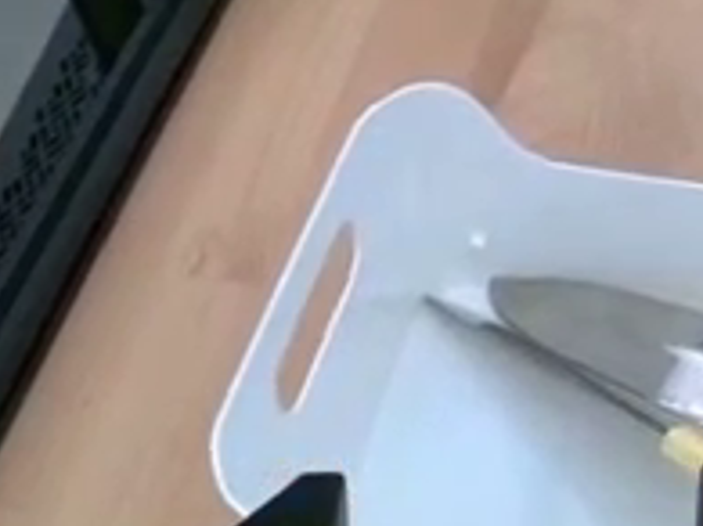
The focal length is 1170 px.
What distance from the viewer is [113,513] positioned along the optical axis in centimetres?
34.3

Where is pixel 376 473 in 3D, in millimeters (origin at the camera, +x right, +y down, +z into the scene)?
(8, 61, 336)

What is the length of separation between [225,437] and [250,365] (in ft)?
0.061

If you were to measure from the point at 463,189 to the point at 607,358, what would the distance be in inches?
2.52

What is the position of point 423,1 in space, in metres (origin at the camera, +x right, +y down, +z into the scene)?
(0.029, -0.103, 0.464)

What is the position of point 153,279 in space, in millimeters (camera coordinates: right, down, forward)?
(-66, 6, 397)

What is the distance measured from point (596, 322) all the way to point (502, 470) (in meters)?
0.050

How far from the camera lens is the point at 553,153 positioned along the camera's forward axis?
1.323 feet

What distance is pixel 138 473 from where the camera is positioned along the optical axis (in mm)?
351

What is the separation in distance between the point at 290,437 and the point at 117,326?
0.114m

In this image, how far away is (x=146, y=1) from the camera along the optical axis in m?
0.498

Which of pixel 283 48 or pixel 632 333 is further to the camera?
pixel 283 48

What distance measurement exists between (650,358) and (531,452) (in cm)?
4.5

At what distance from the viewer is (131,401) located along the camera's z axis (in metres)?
0.367

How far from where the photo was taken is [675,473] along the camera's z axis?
0.316m

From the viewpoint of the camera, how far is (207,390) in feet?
1.199

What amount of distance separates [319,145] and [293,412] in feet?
0.499

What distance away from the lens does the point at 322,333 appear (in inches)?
13.22

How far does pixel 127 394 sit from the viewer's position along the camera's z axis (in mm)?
370
